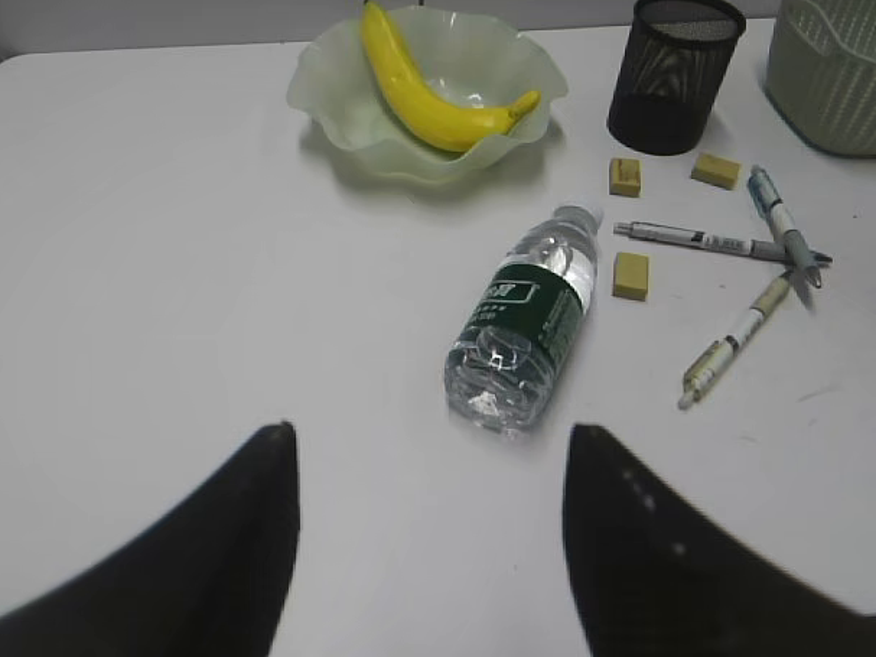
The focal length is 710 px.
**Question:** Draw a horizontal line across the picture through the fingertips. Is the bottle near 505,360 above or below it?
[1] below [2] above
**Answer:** [2] above

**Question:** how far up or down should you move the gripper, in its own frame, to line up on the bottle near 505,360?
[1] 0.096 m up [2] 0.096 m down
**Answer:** [2] 0.096 m down

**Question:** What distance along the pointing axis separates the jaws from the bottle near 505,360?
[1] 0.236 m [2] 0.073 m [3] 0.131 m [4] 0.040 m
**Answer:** [1] 0.236 m

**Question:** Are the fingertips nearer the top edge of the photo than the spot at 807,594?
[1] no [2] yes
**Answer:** [2] yes

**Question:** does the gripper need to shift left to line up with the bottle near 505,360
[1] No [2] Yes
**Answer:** [1] No

